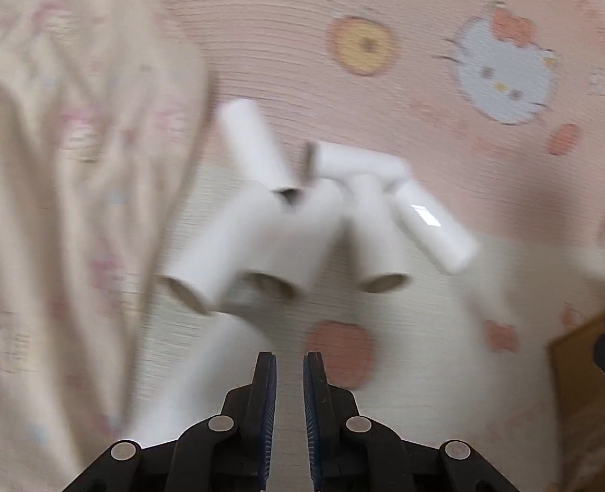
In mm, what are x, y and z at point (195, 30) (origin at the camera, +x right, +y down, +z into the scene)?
(-97, -205, 239)

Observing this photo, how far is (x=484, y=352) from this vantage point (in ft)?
0.885

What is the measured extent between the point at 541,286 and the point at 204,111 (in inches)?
18.50

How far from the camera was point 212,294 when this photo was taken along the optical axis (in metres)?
0.193

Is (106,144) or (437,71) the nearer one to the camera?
(106,144)

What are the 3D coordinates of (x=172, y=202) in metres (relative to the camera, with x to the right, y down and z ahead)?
(-0.103, -0.036, 0.239)

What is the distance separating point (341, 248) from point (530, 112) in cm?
34.2

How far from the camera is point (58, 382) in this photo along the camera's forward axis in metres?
0.116

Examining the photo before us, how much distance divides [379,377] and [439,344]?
7.2 centimetres

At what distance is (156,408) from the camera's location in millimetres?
169

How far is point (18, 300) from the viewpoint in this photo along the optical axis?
4.26 inches

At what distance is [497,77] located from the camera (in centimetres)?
30.2

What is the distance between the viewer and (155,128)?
22.4cm

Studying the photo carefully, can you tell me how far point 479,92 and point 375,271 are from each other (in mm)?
274

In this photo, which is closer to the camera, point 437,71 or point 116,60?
point 116,60

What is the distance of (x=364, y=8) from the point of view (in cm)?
24.2

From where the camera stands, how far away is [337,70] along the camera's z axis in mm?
282

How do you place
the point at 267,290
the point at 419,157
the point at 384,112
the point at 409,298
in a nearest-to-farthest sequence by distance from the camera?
the point at 267,290 → the point at 409,298 → the point at 384,112 → the point at 419,157

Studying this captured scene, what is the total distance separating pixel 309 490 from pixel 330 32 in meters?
0.377

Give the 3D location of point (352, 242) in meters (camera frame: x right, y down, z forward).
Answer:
(0.042, -0.003, 0.266)

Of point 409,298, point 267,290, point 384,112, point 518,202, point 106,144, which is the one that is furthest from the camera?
point 518,202

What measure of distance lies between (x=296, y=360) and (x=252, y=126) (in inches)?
7.66

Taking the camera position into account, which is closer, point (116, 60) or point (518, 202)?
point (116, 60)
